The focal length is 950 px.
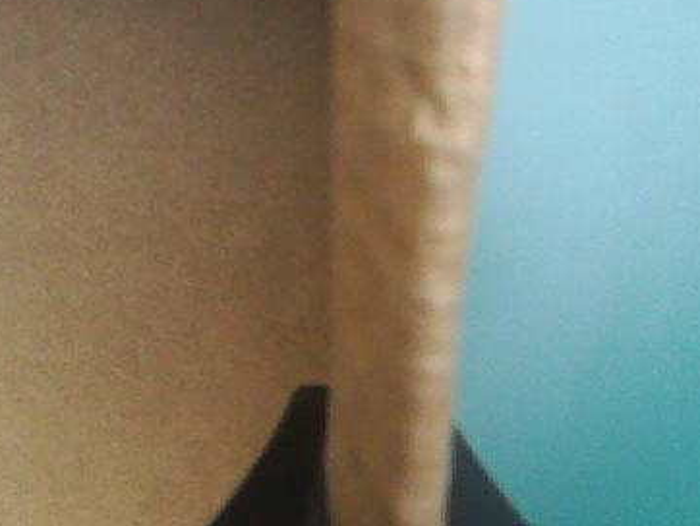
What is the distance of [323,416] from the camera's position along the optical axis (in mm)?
109

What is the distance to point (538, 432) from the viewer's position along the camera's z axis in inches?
8.46

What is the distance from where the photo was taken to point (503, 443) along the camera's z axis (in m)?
0.214

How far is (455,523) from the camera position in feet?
0.287

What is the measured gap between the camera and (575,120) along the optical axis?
20.6 centimetres

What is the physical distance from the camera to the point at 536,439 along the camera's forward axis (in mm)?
215

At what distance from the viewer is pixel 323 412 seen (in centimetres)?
11.0

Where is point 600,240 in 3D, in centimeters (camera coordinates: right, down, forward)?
(5.5, -0.5, 21.0)

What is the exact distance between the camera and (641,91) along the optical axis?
0.206 metres

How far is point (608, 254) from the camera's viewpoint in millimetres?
210
